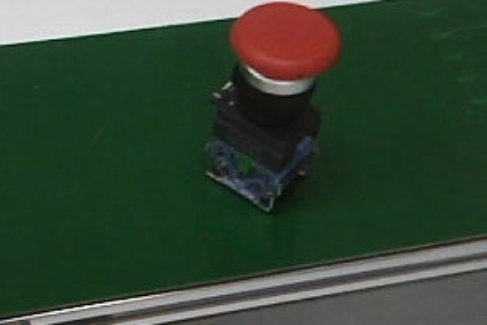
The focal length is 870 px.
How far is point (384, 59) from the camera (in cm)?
41.2
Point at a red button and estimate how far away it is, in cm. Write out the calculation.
Location: (282, 38)
Endpoints: (231, 41), (339, 41)
Size in the image = 339 - 231 = 108 px
True size ≈ 3.7 cm
Depth = focal length × true size / size in the image = 870 × 3.7 / 108 = 29.8 cm
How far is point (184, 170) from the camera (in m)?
0.366
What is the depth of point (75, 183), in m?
0.360
